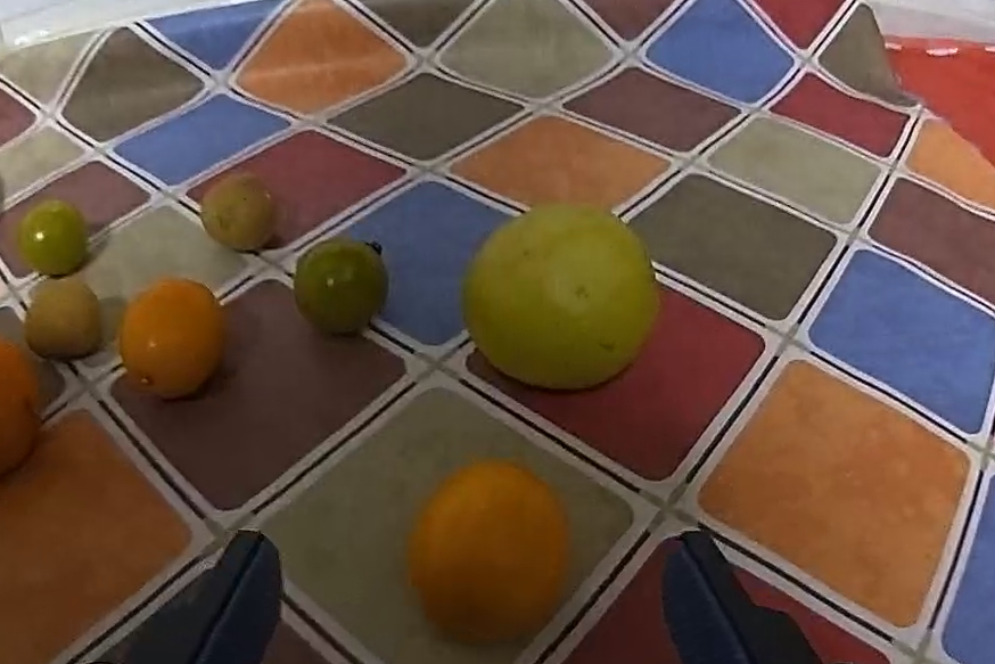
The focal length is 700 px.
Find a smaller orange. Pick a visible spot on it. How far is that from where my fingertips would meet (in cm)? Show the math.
Where the fingertips would meet: pixel (477, 543), depth ≈ 12.9 cm
Smaller orange: pixel (488, 550), depth ≈ 13.2 cm
Forward = object depth − fingertip depth = 13.2 − 12.9 = 0.3 cm
Right of the fingertips ≈ 0.2 cm
Down from the fingertips ≈ 0.2 cm
Distance = √(forward² + right² + down²) = √(0.3² + 0.2² + 0.2²) = 0.4 cm
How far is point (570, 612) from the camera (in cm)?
14.7
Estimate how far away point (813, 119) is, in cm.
31.2
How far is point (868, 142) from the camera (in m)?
0.297
